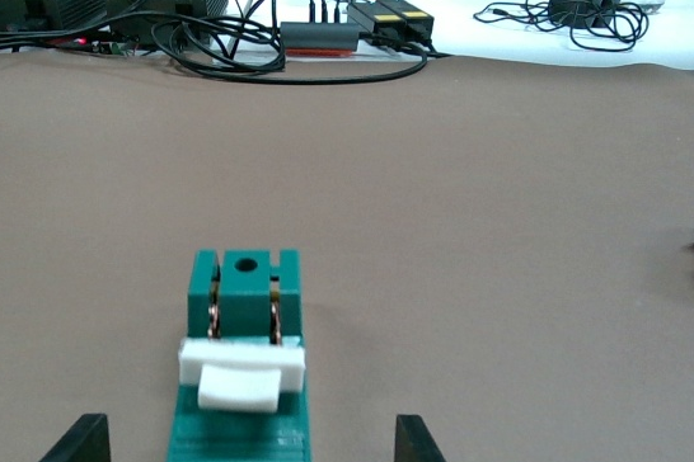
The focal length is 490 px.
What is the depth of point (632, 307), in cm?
24.1
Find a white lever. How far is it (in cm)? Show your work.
Position in the image: (243, 378)
Edges: (179, 372), (302, 380)
Size in pixels = sqrt((302 - 179)^2 + (380 - 372)^2) = 123 px
Physical size ≈ 3.7 cm
Distance = focal length * physical size / size in pixels = 490 * 3.7 / 123 = 14.7 cm
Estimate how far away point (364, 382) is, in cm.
20.4
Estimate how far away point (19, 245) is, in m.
0.274
